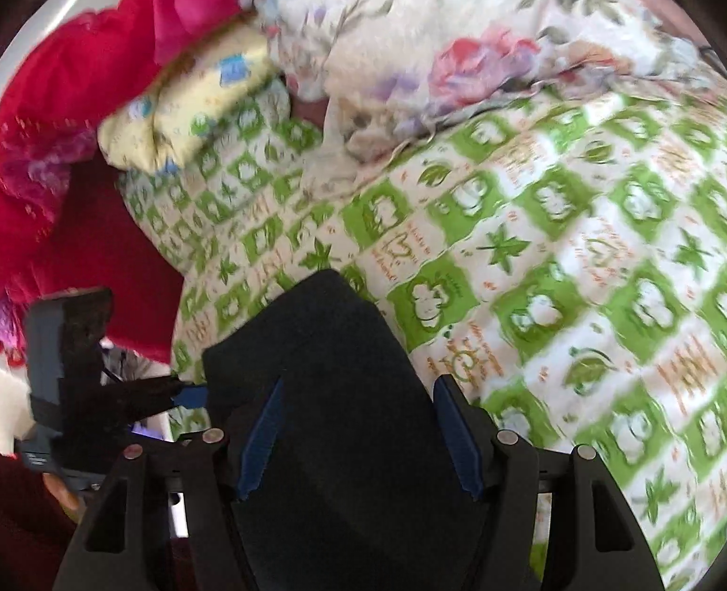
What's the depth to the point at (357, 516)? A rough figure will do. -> 106 mm
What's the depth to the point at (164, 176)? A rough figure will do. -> 310 mm
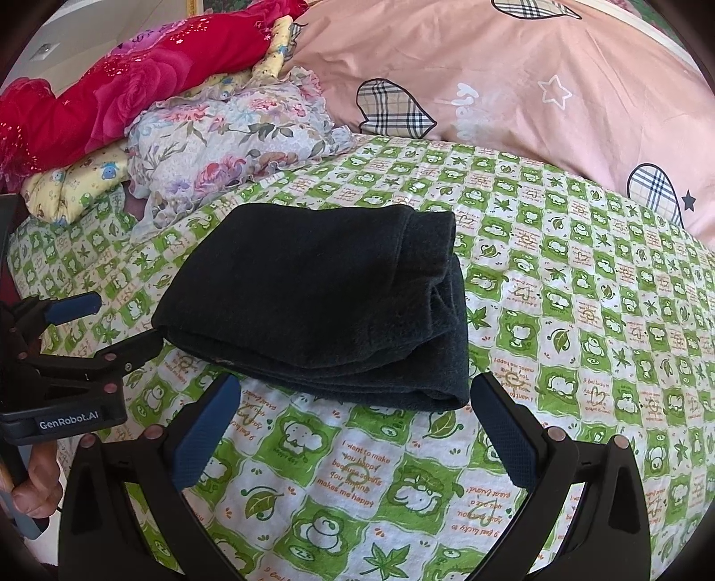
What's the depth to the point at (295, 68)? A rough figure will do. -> 448 mm
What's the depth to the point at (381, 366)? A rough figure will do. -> 144 mm
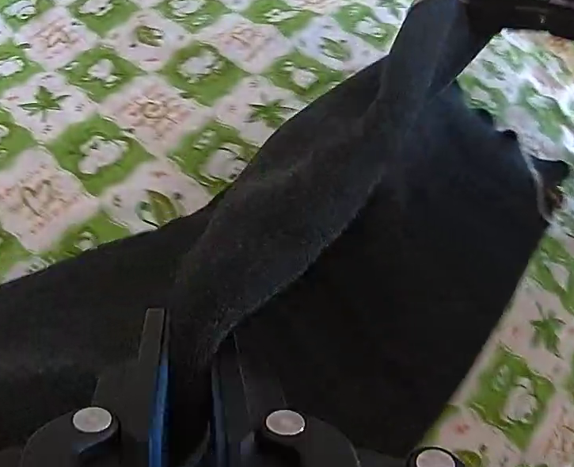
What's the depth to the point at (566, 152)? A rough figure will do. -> 308 mm
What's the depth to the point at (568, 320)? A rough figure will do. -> 245 mm
